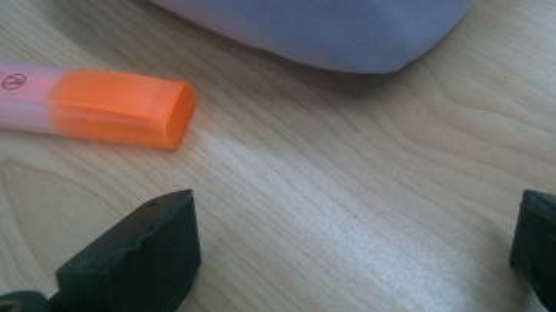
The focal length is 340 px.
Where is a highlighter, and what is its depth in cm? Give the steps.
Pixel: (115, 105)
Endpoints: (91, 138), (99, 71)
Size in the image = sqrt((99 - 91)^2 + (138 - 71)^2) = 67 px
True size ≈ 2.3 cm
Depth = focal length * true size / size in the image = 340 * 2.3 / 67 = 11.7 cm
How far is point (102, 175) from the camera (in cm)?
11.0
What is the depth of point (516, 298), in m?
0.092
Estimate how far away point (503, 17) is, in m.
0.146
